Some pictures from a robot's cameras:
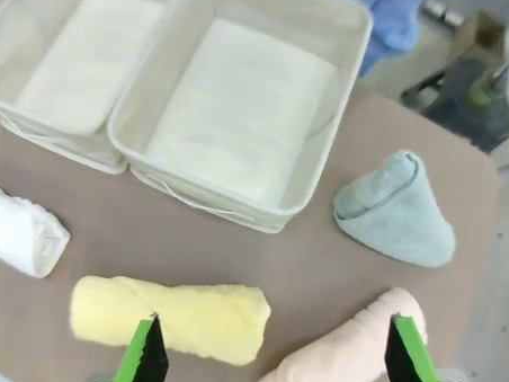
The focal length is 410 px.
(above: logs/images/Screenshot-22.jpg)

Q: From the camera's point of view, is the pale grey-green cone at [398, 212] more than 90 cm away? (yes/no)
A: no
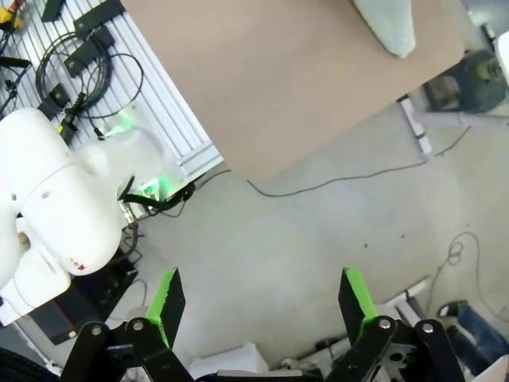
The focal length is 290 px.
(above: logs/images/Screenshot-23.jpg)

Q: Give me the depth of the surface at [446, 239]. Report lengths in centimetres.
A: 159.5 cm
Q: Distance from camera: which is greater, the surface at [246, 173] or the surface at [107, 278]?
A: the surface at [107, 278]
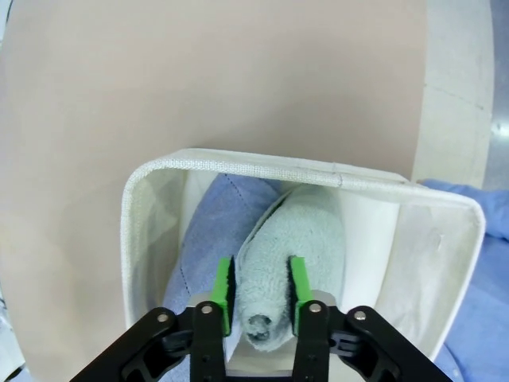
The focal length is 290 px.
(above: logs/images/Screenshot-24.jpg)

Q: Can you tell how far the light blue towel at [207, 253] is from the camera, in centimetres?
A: 22.8 cm
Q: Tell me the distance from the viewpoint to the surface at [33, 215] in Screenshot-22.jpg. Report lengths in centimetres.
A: 43.4 cm
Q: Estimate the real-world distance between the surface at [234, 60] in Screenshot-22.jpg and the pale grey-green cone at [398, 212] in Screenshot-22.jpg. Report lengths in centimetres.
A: 32.0 cm
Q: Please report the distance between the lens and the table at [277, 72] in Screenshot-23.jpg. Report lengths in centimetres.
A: 48.9 cm
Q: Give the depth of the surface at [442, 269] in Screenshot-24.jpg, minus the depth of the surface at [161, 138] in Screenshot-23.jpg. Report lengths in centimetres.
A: -41.7 cm
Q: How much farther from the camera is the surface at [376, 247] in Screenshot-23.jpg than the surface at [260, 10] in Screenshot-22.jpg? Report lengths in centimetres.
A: 105.4 cm
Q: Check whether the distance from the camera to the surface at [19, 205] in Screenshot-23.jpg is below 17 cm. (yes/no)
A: no
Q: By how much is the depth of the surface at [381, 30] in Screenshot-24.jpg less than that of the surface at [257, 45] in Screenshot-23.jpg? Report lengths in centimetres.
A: 19.4 cm
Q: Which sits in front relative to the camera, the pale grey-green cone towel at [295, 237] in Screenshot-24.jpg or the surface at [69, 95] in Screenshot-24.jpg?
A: the pale grey-green cone towel at [295, 237] in Screenshot-24.jpg
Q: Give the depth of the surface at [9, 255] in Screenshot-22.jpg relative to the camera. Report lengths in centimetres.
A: 42.2 cm
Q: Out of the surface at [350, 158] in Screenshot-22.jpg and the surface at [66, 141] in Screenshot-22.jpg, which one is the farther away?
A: the surface at [350, 158] in Screenshot-22.jpg
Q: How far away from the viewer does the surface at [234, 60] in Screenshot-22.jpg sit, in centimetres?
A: 57.5 cm
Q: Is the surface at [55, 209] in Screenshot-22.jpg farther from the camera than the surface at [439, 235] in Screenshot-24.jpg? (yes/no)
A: yes
